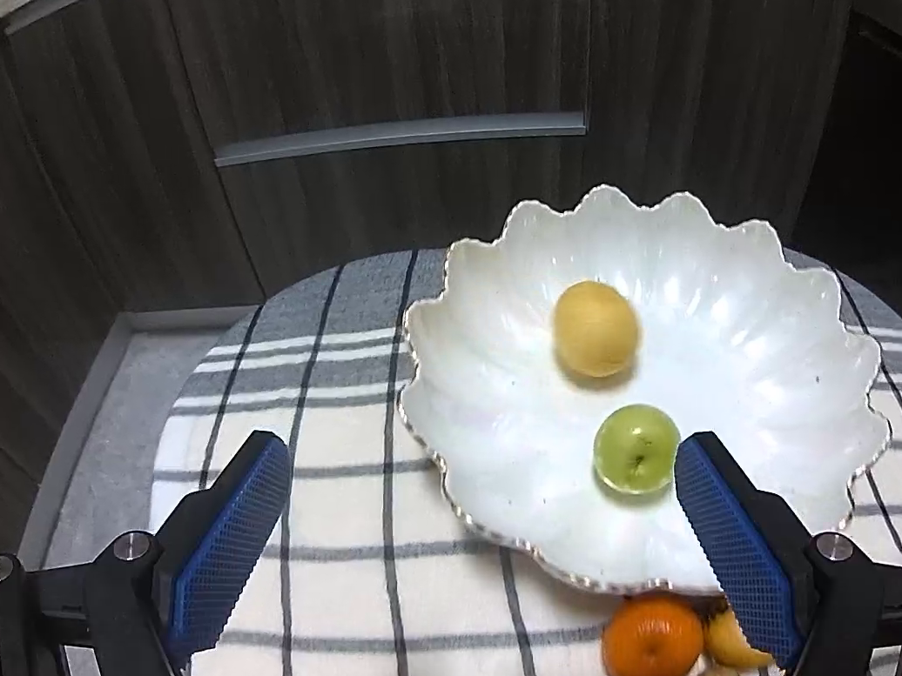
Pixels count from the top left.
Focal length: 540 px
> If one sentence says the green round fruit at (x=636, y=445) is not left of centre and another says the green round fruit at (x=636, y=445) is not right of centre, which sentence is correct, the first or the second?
The first
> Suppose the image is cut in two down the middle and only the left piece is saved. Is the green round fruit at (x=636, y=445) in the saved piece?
No
